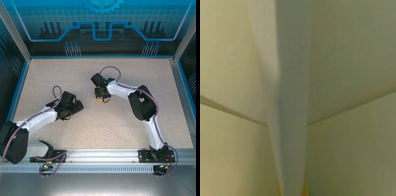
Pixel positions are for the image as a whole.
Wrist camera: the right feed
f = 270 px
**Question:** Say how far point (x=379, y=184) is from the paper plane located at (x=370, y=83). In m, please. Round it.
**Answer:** 0.03 metres

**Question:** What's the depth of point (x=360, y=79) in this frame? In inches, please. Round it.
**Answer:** 3 inches

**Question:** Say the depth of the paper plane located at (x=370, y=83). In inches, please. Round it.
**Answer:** 3 inches

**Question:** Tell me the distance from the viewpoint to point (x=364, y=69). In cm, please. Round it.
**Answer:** 9 centimetres

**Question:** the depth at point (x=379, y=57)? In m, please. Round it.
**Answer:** 0.08 metres

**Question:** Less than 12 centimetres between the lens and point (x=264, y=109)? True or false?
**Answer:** true

